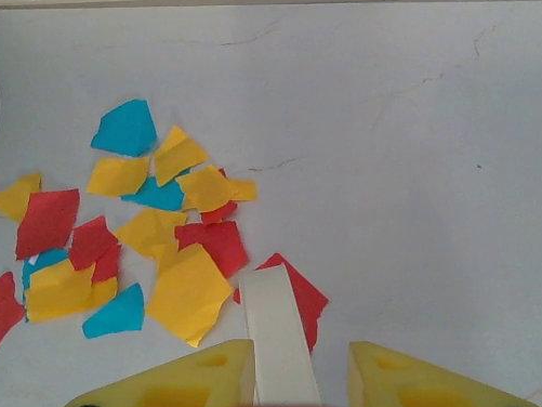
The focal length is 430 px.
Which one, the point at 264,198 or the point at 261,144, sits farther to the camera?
the point at 261,144

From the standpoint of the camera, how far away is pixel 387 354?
83 mm

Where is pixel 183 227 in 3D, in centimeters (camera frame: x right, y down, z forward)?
(-7.2, 2.0, 35.9)

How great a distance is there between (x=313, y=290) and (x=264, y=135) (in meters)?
0.156

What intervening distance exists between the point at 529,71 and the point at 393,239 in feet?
0.743

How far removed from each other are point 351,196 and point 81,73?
33.1 centimetres

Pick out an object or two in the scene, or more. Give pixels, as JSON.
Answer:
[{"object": "flat white strip", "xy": [277, 328]}]

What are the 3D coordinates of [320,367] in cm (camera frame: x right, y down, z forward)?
(3.4, 11.3, 28.9)

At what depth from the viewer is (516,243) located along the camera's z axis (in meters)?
0.311

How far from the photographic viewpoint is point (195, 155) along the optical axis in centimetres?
39.7

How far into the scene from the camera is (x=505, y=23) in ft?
1.404

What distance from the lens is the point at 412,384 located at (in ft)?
0.231

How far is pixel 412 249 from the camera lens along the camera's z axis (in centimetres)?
32.1

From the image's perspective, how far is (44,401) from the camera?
0.306 metres

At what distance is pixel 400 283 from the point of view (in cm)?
30.9

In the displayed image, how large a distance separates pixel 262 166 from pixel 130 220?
0.403 feet

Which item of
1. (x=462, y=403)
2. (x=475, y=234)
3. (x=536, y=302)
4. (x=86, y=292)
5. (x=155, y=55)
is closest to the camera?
(x=462, y=403)

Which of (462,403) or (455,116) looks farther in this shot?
(455,116)
